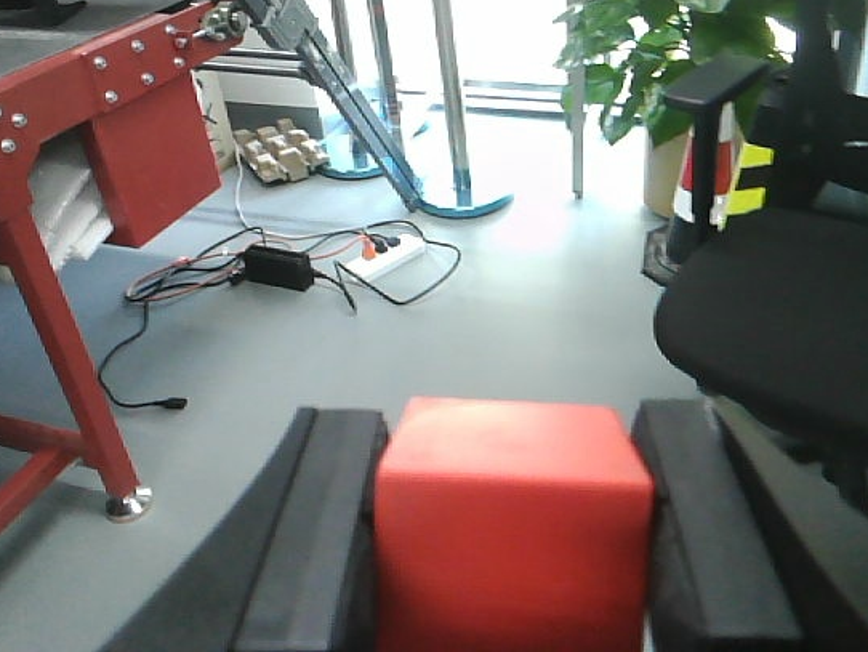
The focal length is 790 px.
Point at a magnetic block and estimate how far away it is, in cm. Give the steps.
Pixel: (513, 503)
Edges: (375, 524), (649, 524)
Size in pixels = 649 - 375 = 274 px
Physical size: about 3.0 cm
Depth = focal length * physical size / size in pixels = 790 * 3.0 / 274 = 8.6 cm
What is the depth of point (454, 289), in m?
1.889
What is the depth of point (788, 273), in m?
1.102
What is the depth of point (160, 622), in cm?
6.8
